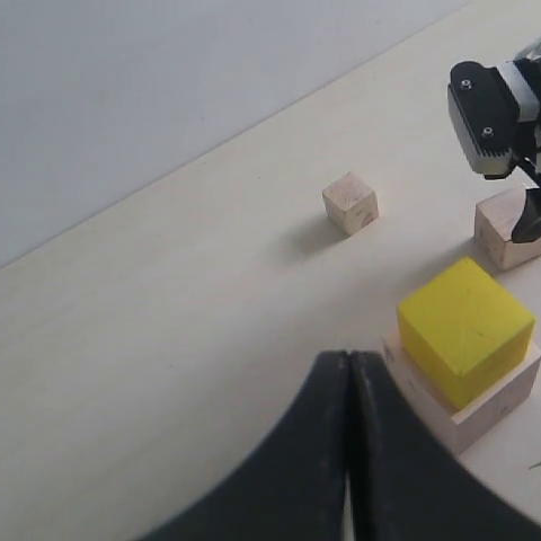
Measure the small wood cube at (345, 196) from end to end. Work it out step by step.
Real span: about 5.4 cm
Edges: (335, 180), (365, 225)
Apparent span = sqrt((365 - 335)^2 + (225 - 180)^2) = 54 px
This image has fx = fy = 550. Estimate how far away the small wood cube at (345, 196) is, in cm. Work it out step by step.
Depth = focal length * real span / apparent span = 550 * 5.4 / 54 = 55.0 cm
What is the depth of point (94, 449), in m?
0.47
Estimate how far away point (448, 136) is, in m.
0.62
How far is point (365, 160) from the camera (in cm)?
62.1
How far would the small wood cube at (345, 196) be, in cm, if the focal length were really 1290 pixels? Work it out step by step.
Depth = focal length * real span / apparent span = 1290 * 5.4 / 54 = 129.0 cm
